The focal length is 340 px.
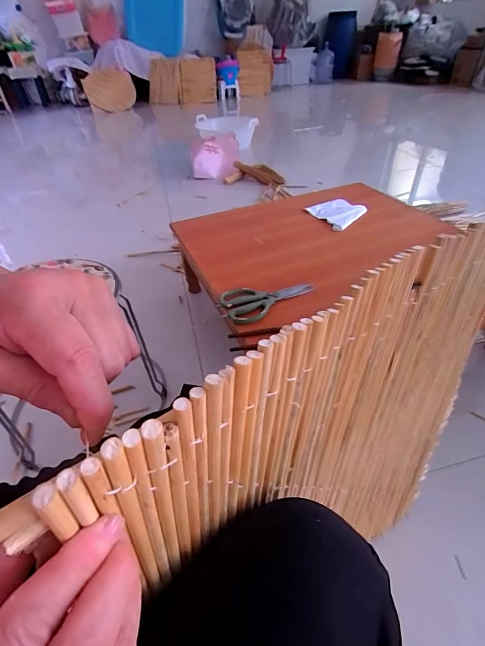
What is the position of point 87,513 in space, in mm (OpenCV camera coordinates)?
(-58, 71, 128)

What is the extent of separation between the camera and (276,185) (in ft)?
6.009

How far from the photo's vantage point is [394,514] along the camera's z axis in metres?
0.550

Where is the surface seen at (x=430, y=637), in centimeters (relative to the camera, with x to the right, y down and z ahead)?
(26.9, 44.9, 49.1)

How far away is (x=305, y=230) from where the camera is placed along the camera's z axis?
3.137 ft

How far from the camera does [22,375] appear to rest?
160 millimetres

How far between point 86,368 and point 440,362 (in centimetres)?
35.8

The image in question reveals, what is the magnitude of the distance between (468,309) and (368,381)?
0.522 ft

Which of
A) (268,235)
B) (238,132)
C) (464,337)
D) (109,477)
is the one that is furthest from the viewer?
(238,132)

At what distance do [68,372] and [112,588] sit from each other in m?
0.082

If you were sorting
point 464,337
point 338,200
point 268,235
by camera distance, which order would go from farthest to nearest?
point 338,200, point 268,235, point 464,337

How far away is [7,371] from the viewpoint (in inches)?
6.29

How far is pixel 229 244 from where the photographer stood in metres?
0.904

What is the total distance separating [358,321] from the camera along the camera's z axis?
0.668ft

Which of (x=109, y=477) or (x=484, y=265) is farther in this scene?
(x=484, y=265)

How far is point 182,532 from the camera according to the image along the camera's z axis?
19.4cm

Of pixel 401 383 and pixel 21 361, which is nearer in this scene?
pixel 21 361

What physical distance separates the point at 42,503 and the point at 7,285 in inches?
3.81

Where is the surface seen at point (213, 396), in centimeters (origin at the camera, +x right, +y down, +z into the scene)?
(-1.2, 2.9, 13.8)

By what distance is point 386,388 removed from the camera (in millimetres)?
308

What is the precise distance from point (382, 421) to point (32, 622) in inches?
12.52

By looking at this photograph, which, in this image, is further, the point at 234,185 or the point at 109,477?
the point at 234,185

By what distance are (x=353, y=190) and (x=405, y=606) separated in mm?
1004
